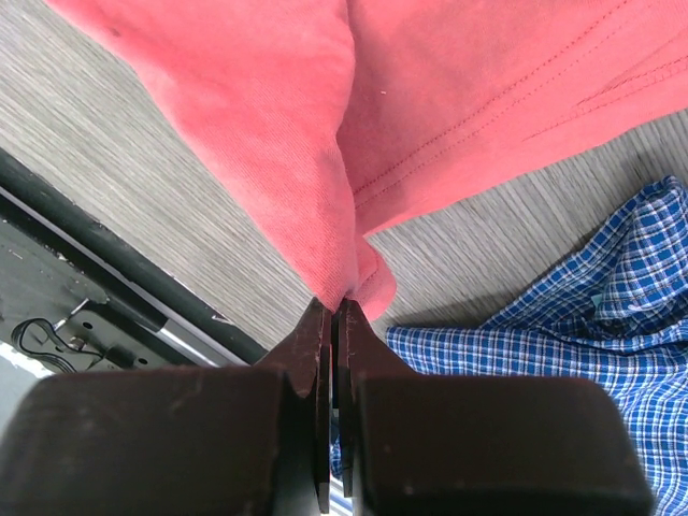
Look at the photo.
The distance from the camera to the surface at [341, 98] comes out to 14.2 centimeters.
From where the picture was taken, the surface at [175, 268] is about 23.1 centimeters away.
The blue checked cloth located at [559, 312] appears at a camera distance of 21.1 centimeters.
